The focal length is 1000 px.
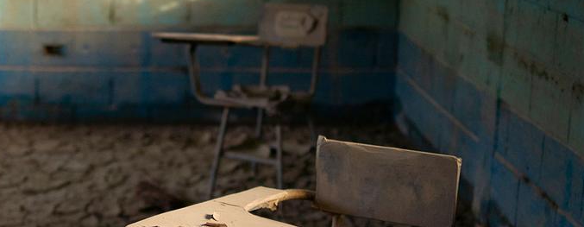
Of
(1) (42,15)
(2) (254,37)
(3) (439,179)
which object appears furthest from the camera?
(1) (42,15)

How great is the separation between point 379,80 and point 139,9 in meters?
1.57

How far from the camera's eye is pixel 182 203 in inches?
187

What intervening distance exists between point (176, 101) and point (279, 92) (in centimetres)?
160

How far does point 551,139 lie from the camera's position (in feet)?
12.7

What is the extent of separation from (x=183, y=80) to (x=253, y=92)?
1.51m

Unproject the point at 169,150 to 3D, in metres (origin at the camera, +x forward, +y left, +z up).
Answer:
(5.73, 0.70, -0.21)

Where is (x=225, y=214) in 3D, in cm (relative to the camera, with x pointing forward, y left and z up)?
(257, 17, -26)

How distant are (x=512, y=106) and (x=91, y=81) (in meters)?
2.90

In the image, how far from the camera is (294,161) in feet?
18.0

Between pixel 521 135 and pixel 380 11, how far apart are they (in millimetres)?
2229

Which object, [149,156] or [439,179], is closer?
[439,179]

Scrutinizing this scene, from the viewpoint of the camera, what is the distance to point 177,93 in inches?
247

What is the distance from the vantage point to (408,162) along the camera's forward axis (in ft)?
9.17

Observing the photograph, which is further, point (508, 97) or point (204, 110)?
point (204, 110)

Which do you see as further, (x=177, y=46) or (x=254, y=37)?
(x=177, y=46)

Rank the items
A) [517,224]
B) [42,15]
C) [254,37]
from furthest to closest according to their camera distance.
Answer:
[42,15] > [254,37] > [517,224]

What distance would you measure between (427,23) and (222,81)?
1.37 m

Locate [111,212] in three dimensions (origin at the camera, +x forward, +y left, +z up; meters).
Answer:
(4.61, 0.84, -0.46)

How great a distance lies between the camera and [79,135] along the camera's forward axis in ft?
19.6

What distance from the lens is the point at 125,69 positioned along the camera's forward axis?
20.3ft

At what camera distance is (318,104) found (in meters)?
6.38

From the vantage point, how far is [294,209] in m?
4.71
